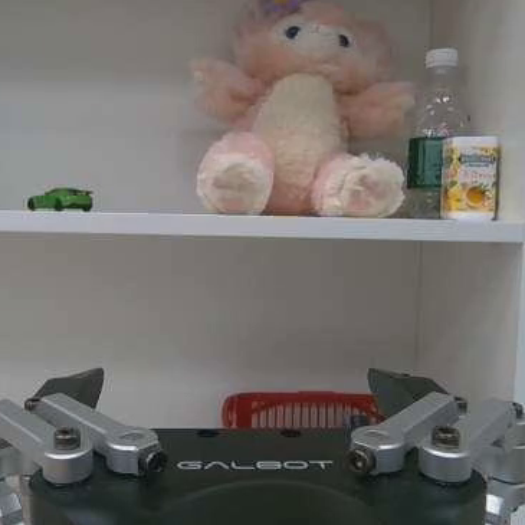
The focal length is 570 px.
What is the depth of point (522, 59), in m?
0.505
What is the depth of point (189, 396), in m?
0.751
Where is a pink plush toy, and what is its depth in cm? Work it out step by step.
Pixel: (307, 89)
Edge pixels: (198, 101), (412, 106)
Apparent size = √((412 − 198)² + (106 − 101)²) = 214 px
Real size ≈ 22.9 cm
Depth = focal length × real size ÷ apparent size = 570 × 22.9 ÷ 214 = 61.0 cm
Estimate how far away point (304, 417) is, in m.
0.736
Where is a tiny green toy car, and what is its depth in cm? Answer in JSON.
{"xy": [56, 199], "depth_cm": 58.4}
